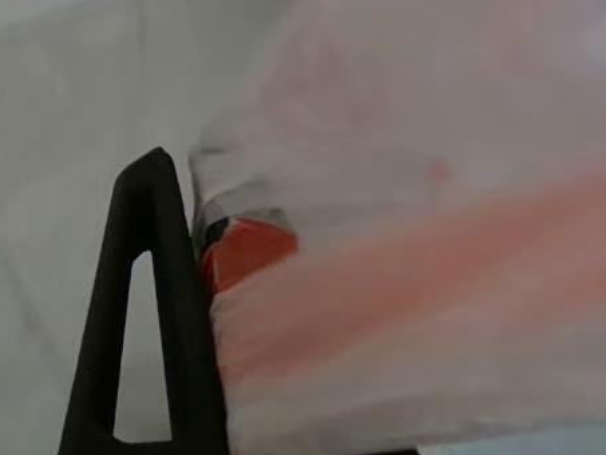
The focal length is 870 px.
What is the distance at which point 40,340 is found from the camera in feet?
1.676

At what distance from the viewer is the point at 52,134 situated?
433 millimetres

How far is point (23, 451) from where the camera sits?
0.563 metres

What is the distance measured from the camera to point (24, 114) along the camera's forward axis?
422 mm

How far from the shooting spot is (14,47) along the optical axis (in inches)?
15.80

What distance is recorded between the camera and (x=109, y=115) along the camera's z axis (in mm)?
434

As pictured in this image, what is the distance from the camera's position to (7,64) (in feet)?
1.328

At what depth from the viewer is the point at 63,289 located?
0.491 m

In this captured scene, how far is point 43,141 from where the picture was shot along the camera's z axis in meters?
0.433
